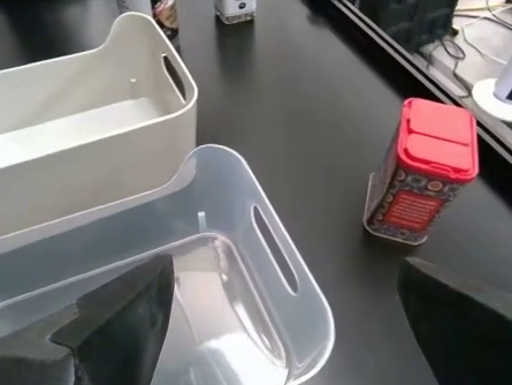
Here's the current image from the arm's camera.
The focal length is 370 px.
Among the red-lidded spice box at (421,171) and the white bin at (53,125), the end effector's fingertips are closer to the red-lidded spice box.
